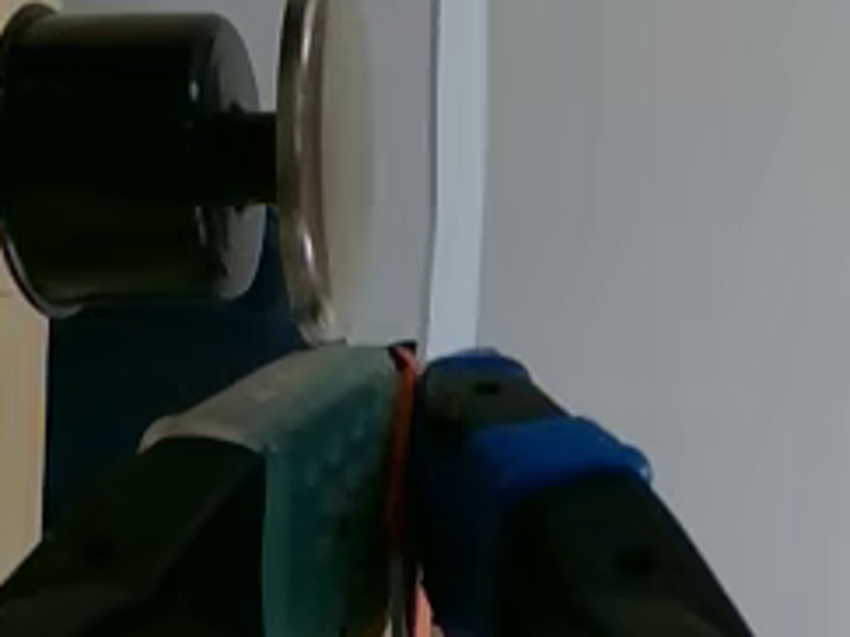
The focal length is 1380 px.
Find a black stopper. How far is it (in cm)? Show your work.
Position in the image: (131, 138)
Opposite edges: (131, 15), (131, 299)
Size in pixels = 299 - 15 = 284 px
Actual size ≈ 3.4 cm
Distance from the camera = focal length × actual size / size in pixels = 1380 × 3.4 / 284 = 16.5 cm
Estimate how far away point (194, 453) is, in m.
0.100
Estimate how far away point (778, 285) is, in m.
1.058
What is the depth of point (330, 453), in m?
0.111
